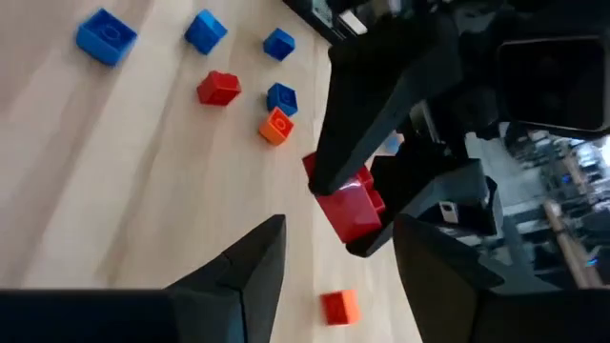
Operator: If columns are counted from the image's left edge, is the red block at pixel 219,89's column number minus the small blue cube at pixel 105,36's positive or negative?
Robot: positive
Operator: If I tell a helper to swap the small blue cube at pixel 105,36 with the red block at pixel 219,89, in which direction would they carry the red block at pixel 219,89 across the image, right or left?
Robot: left
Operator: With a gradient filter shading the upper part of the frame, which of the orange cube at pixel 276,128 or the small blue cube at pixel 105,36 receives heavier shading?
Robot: the small blue cube
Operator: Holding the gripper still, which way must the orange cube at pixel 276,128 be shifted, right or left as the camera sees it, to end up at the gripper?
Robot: right
